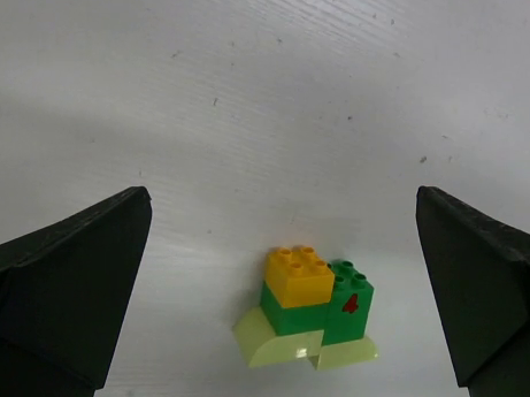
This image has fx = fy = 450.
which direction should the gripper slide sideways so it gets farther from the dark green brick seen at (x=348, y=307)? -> left
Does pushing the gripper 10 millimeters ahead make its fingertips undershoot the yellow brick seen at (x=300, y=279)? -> yes
